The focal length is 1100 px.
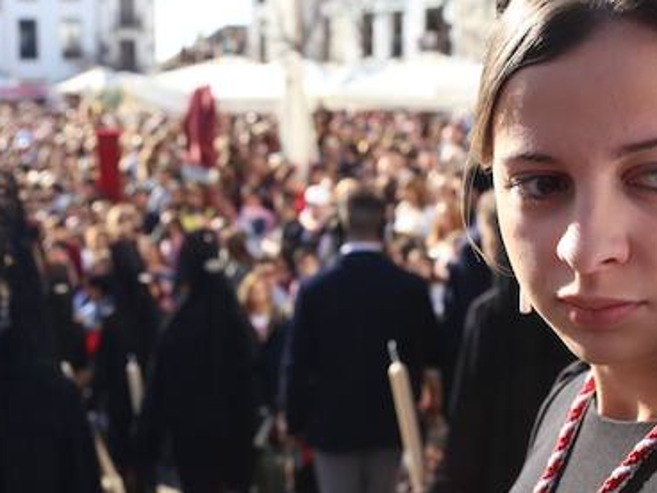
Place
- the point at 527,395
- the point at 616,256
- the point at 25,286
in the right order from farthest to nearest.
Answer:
the point at 527,395 > the point at 25,286 > the point at 616,256

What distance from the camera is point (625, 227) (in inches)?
40.6

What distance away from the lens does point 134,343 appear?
602 cm

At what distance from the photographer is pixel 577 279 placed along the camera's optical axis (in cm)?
105

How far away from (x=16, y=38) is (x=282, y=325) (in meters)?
61.4

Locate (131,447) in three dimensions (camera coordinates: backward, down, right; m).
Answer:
(-5.51, 1.02, -1.00)

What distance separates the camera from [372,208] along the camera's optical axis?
457 cm

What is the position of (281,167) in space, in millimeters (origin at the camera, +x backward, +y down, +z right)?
(-14118, -1016, -617)

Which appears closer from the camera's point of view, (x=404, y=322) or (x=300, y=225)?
(x=404, y=322)

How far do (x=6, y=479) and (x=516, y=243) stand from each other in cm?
218

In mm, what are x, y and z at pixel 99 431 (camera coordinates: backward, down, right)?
(-6192, 1055, -1311)

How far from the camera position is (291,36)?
145 feet

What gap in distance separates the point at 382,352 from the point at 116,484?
1589 millimetres

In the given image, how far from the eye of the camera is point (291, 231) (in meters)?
9.53

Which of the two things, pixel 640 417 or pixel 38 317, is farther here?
pixel 38 317

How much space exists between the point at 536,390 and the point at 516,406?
0.10 meters

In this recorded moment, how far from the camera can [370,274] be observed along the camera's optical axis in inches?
179

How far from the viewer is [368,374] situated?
14.7 ft

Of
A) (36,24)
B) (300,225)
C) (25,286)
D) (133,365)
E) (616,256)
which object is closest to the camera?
(616,256)

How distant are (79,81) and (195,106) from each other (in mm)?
9302

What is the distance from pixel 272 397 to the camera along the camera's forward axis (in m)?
6.15

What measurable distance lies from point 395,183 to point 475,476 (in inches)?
350

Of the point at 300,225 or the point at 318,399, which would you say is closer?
the point at 318,399
